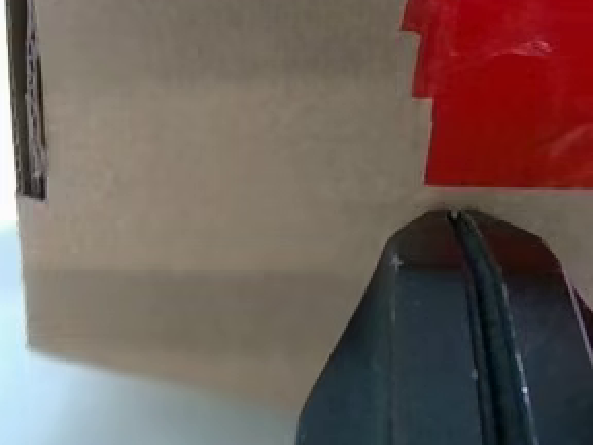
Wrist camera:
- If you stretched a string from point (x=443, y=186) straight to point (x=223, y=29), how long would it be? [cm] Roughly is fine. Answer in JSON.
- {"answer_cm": 3}
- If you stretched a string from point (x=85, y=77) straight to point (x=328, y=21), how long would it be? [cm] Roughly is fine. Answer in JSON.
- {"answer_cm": 3}
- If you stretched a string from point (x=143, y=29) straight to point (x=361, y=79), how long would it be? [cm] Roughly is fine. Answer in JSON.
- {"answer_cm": 3}
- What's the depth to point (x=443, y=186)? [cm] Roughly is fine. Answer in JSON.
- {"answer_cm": 9}
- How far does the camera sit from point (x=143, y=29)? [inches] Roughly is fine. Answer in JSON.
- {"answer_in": 4}
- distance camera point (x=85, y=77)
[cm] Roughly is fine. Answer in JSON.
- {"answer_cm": 10}
